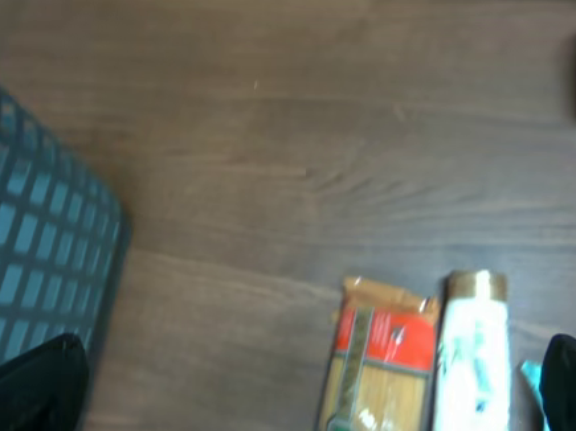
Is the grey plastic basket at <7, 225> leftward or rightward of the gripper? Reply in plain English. Measured against the claw, the grey plastic basket at <7, 225> lies left.
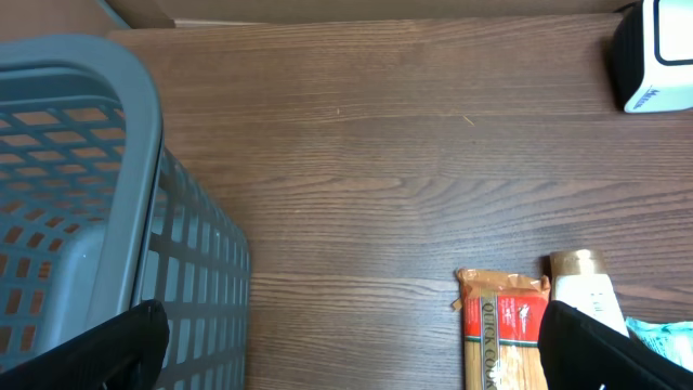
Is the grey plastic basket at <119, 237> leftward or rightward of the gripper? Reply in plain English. Measured against the claw, the grey plastic basket at <119, 237> lies left.
